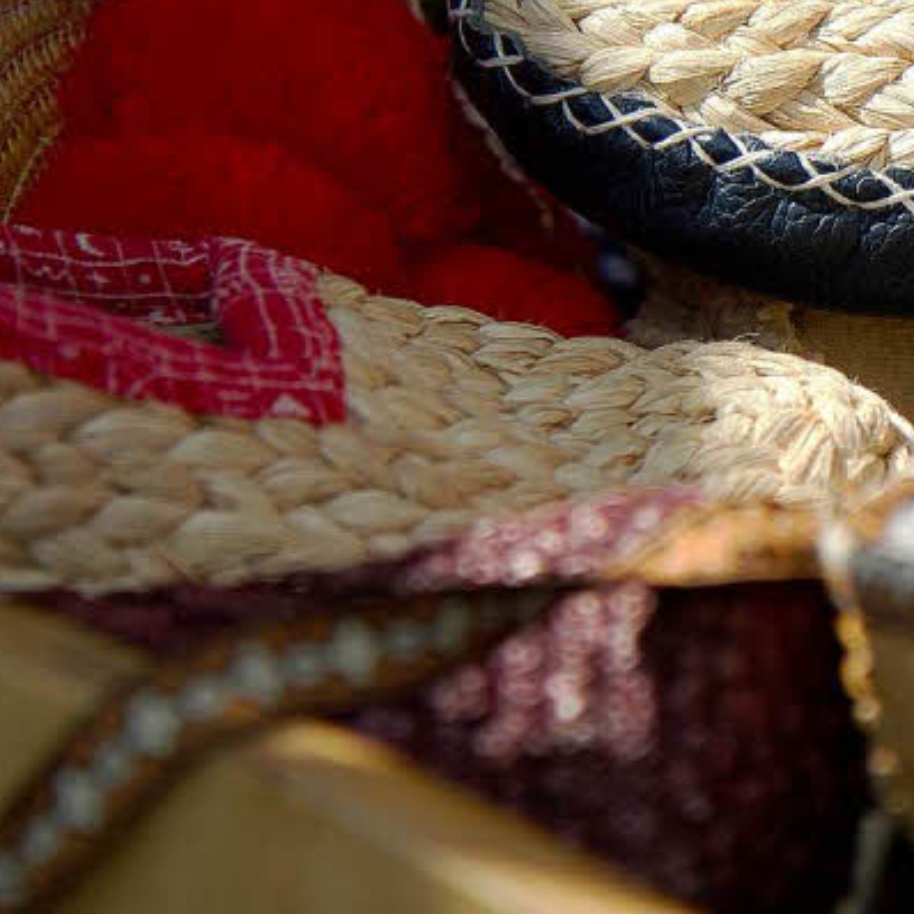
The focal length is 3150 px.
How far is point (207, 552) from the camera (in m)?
0.428
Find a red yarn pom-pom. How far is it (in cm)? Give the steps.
Position in the image: (285, 79)
Opposite edges: (93, 19), (497, 173)
Apparent size = √((497 − 93)² + (173 − 19)²) = 432 px
Physical size ≈ 7.9 cm
Distance = focal length × physical size ÷ apparent size = 3150 × 7.9 ÷ 432 = 57.6 cm
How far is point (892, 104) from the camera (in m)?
0.532
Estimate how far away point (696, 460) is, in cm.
47.3
